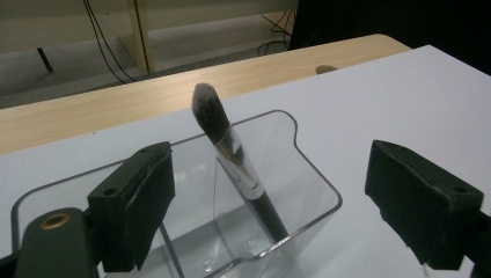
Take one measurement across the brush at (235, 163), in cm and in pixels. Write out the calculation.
True span ≈ 1.3 cm
Edges: (225, 169), (247, 158)
Span in the image = √((247 - 225)² + (169 - 158)²) = 25 px
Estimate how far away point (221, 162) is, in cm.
13.9
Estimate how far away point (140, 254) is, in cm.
7.5
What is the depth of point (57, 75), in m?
1.344
